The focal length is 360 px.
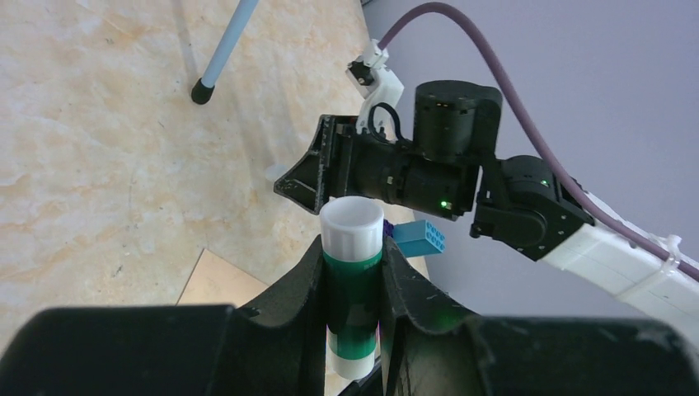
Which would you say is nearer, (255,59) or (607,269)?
(607,269)

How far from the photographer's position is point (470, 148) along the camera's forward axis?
291mm

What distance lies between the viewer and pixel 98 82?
312mm

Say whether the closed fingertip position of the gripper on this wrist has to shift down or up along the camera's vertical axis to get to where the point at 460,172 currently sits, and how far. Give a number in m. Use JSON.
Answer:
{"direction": "up", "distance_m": 0.042}

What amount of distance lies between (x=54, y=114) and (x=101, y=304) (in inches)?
6.10

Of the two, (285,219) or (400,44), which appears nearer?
(285,219)

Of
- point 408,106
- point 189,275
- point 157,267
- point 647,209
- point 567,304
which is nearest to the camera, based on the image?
point 157,267

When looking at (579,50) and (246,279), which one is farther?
(579,50)

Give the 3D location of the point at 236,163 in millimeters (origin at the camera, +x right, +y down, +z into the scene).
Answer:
(-139, -40, 416)

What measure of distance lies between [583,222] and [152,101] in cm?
40.2

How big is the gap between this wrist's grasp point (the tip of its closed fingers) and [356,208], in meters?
0.040

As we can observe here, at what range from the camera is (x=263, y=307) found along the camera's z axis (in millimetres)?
78

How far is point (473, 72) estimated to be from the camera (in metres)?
0.747

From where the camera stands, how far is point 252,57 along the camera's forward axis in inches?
18.80

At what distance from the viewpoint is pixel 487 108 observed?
0.270m

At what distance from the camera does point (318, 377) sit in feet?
0.332

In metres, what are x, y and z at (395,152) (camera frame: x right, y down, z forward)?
(0.038, -0.043, 0.338)

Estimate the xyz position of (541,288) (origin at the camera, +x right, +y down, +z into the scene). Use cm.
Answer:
(38.0, 18.3, 71.9)

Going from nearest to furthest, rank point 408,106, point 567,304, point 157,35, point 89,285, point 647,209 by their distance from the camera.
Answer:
point 89,285 → point 157,35 → point 647,209 → point 567,304 → point 408,106

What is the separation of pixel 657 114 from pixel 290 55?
617 millimetres

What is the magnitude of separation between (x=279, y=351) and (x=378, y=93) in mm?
310

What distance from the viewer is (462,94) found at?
0.270 meters

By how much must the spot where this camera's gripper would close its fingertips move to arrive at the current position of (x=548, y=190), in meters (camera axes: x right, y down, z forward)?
(0.154, -0.025, 0.132)

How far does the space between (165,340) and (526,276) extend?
0.807m

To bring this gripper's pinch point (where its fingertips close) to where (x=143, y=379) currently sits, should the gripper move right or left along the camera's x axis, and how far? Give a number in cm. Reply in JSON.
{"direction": "left", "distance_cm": 1.8}

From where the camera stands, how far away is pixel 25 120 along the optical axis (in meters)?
0.264

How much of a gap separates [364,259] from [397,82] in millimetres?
288
